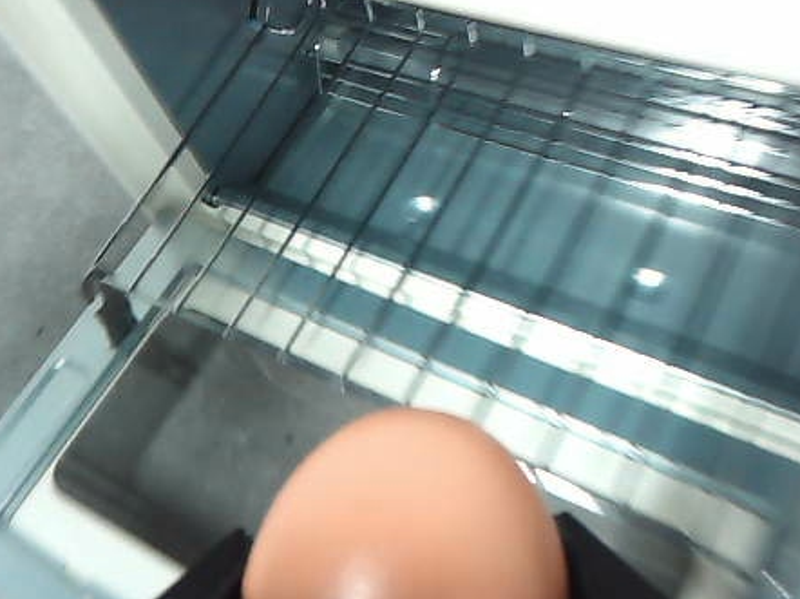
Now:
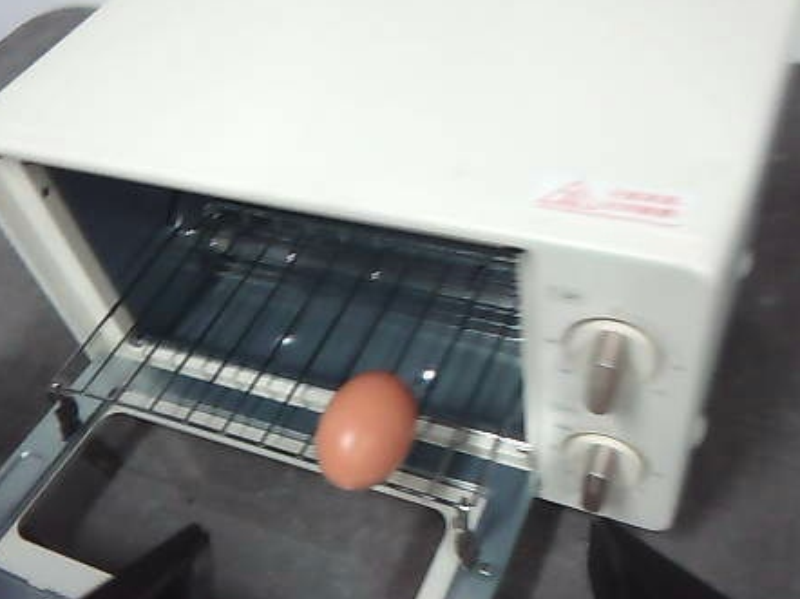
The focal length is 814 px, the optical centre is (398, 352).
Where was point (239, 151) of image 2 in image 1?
out of view
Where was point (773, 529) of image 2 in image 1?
out of view
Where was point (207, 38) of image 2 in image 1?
out of view
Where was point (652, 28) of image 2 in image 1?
out of view
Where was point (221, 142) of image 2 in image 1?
out of view
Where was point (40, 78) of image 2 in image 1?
out of view
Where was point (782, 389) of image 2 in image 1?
out of view
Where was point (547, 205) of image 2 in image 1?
out of view
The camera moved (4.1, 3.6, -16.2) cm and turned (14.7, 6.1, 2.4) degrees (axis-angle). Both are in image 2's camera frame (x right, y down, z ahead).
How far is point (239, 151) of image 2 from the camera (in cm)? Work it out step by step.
Match in image 1: out of view, so can't triangulate
Depth ≈ 34.8 cm
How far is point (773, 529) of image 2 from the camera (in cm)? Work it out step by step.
Match in image 1: out of view, so can't triangulate
Depth ≈ 41.7 cm
